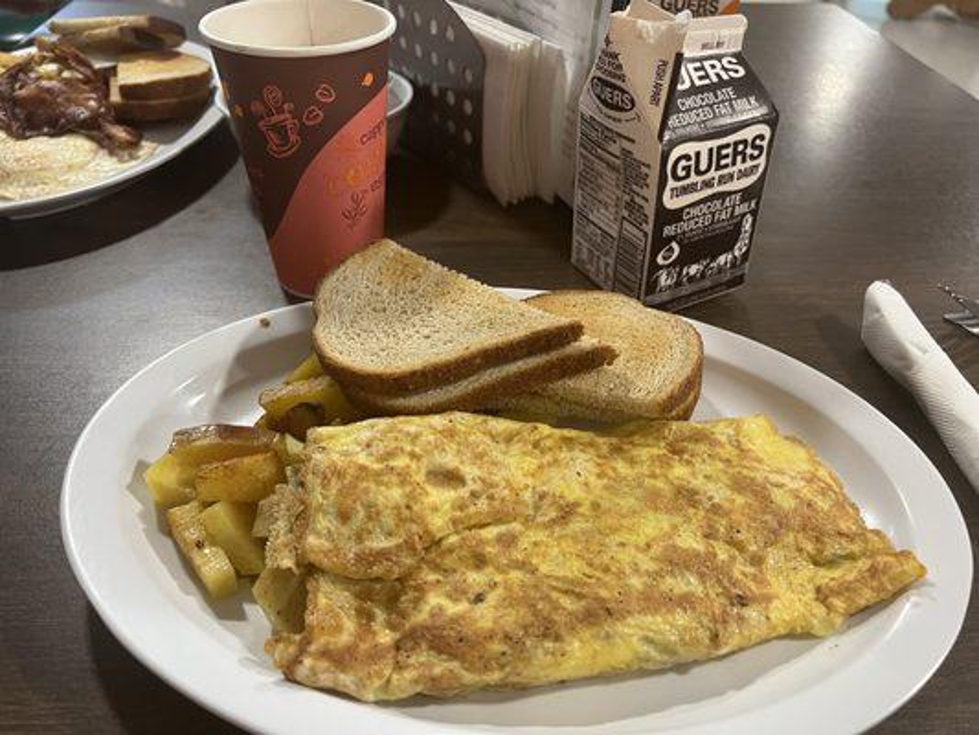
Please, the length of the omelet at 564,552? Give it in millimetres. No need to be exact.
It's 205 millimeters long.
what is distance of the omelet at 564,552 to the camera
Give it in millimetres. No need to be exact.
Looks like 421 millimeters.
